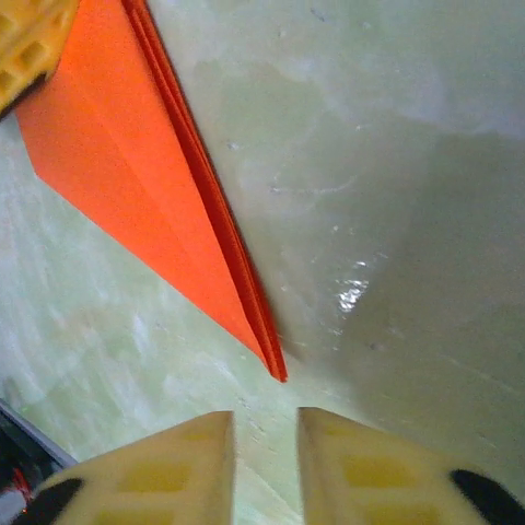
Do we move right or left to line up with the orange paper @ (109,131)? Left.
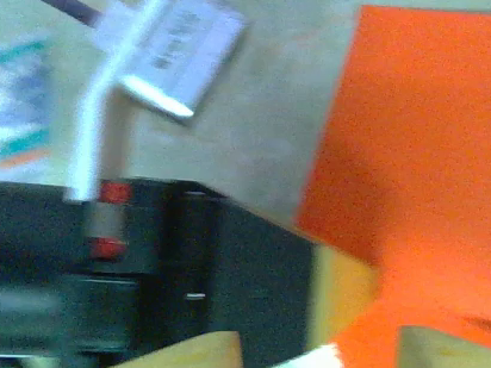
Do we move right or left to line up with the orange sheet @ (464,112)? Right.
